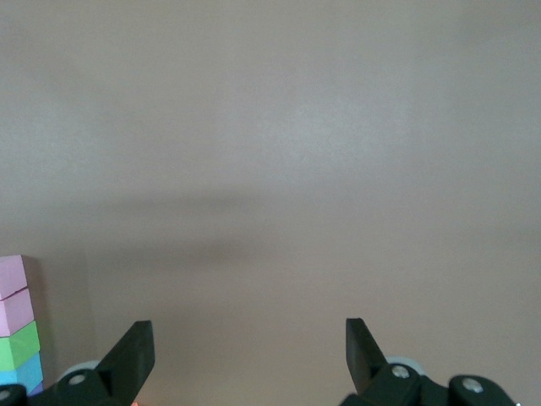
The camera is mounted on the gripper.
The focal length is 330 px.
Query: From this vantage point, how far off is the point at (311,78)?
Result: 55.3 cm.
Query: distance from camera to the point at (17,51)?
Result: 54.2 cm.
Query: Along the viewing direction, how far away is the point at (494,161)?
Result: 57.5 cm.
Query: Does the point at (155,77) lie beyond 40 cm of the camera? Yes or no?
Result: Yes.
